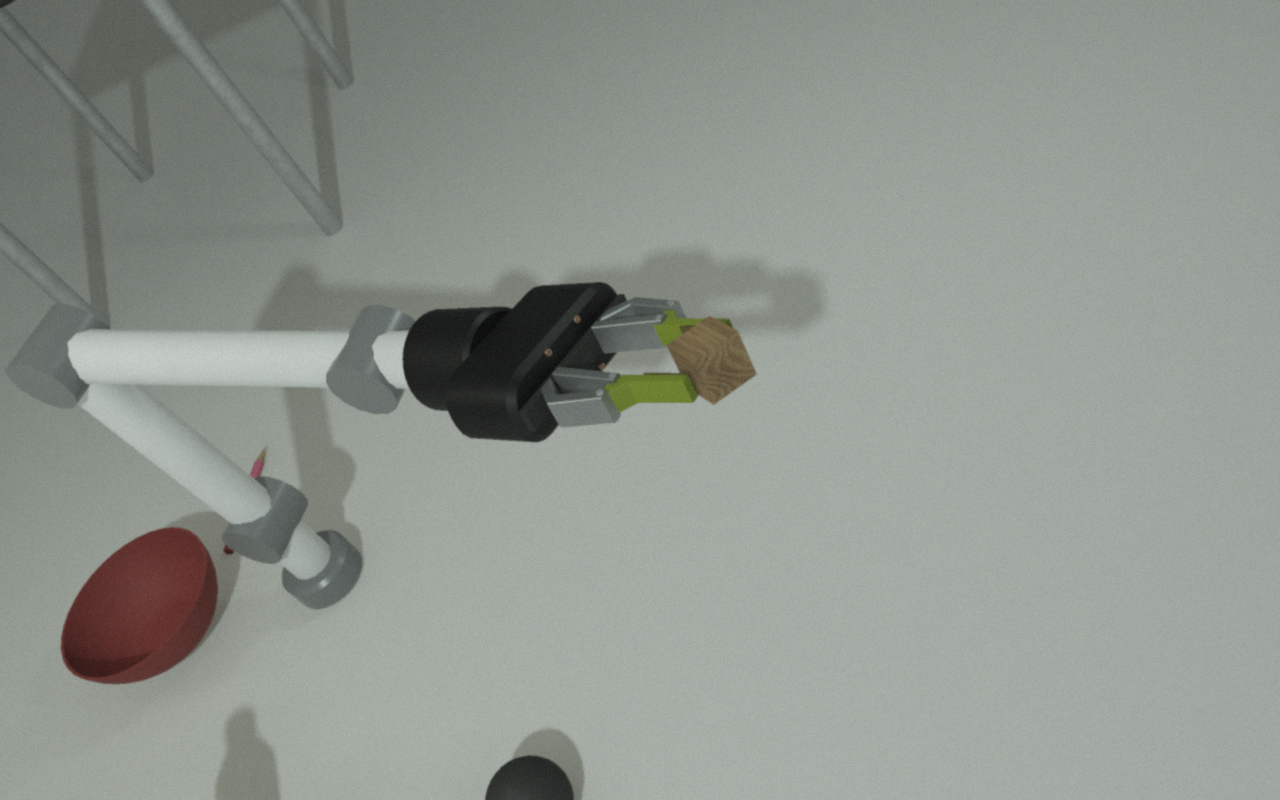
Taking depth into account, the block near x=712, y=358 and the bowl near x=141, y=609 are 81.8cm apart.
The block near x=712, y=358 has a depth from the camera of 62.8cm.
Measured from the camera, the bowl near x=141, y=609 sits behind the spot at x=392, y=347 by 37.3cm.
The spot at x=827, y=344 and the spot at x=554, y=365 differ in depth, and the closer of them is the spot at x=554, y=365.
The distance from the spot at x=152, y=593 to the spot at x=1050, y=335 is 92.8cm.
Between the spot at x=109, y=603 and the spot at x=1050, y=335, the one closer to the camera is the spot at x=1050, y=335.
